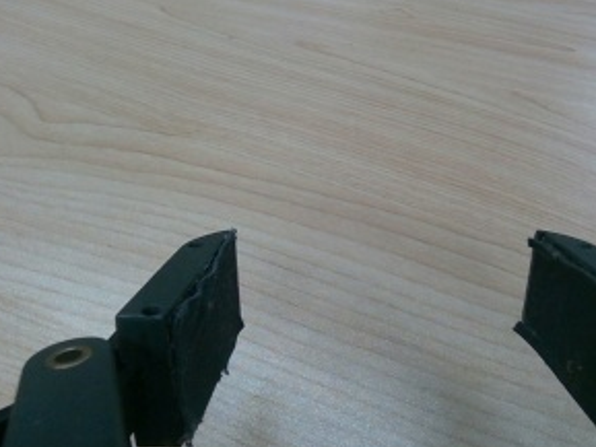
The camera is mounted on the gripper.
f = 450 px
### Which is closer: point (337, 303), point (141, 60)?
point (337, 303)

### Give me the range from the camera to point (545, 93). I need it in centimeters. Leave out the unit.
20.8

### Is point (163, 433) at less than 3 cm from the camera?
no

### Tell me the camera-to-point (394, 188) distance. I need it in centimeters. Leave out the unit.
17.2

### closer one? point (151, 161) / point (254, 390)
point (254, 390)

